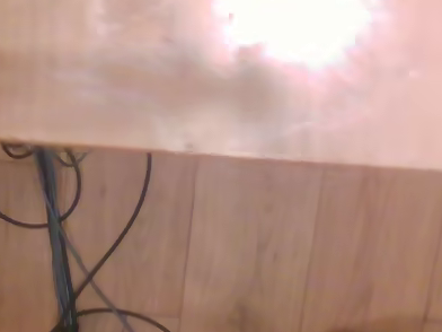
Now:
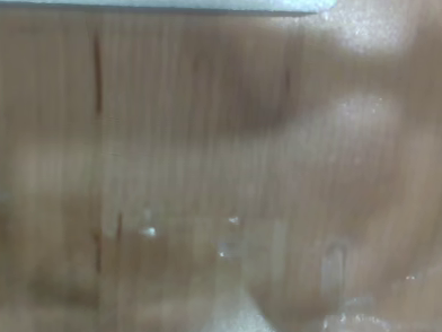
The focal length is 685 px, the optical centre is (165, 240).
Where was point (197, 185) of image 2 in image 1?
out of view
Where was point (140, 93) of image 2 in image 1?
out of view
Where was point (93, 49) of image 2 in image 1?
out of view
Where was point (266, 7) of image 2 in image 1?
out of view
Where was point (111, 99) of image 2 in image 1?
out of view
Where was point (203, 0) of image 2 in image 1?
out of view
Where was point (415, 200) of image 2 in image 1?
out of view
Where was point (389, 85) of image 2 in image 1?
out of view
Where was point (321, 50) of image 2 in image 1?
out of view
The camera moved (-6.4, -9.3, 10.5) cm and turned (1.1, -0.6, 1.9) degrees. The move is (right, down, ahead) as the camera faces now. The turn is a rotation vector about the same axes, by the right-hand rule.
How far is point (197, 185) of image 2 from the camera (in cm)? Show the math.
Same point in image 1: out of view, so can't triangulate
Estimated depth ≈ 15.9 cm
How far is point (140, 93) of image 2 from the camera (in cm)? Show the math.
Same point in image 1: out of view, so can't triangulate
Estimated depth ≈ 15.4 cm
